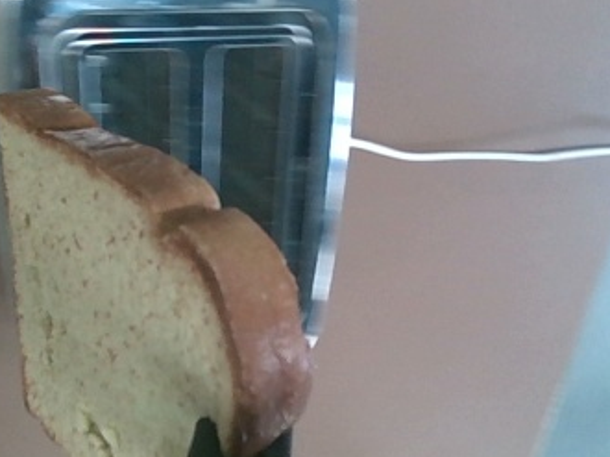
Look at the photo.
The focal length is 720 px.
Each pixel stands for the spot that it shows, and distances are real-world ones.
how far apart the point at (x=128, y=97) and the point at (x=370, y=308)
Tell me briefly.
It comes to 41.9 centimeters.

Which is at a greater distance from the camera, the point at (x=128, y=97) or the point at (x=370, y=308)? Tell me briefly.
It would be the point at (x=370, y=308).

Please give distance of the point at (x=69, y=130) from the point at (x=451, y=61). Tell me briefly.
Approximately 45.0 centimeters.

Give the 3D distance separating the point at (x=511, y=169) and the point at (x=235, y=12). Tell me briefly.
Approximately 44.5 centimeters.

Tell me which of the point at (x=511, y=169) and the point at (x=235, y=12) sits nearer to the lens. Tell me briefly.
Looks like the point at (x=235, y=12).

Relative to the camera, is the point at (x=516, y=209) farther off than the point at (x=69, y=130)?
Yes.

